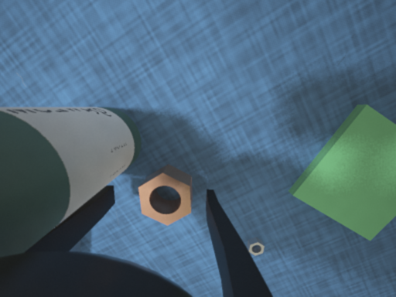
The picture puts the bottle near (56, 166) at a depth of 5.9 cm.
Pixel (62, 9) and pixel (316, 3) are 17.4 cm apart.
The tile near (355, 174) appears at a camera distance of 13.4 cm.
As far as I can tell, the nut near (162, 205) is 14.2 cm from the camera.
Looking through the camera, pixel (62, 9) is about 11.8 cm away.
